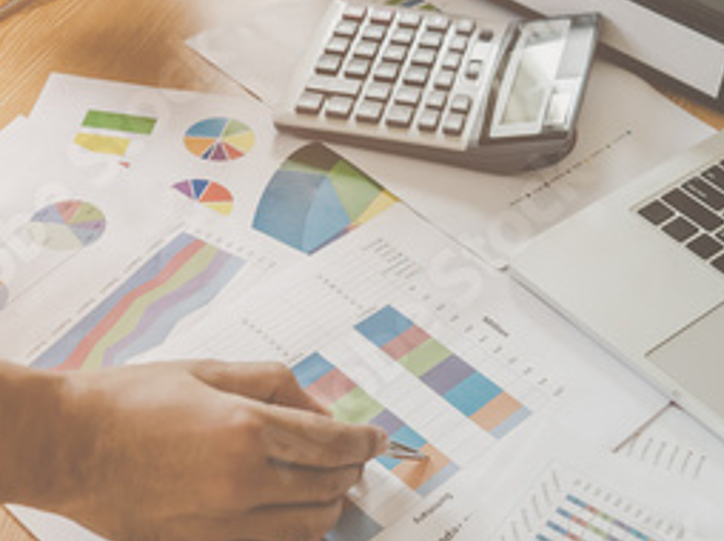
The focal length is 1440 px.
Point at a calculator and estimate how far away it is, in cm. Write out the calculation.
Position in the image: (443, 83)
Edge pixels: (292, 81), (582, 89)
Size in pixels = sqrt((582 - 292)^2 + (89 - 81)^2) = 290 px
True size: about 16.1 cm
Distance = focal length * true size / size in pixels = 1440 * 16.1 / 290 = 79.9 cm
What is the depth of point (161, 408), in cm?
60.8
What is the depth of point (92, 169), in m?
0.76
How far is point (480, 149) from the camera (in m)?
0.78
